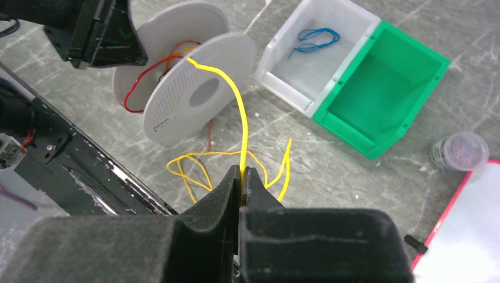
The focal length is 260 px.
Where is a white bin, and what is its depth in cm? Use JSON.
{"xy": [299, 78], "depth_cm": 46.7}
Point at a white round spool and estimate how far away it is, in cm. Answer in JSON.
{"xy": [191, 20], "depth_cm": 32.1}
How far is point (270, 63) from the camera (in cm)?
43.7
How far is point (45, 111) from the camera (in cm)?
48.8
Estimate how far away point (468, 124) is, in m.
0.441
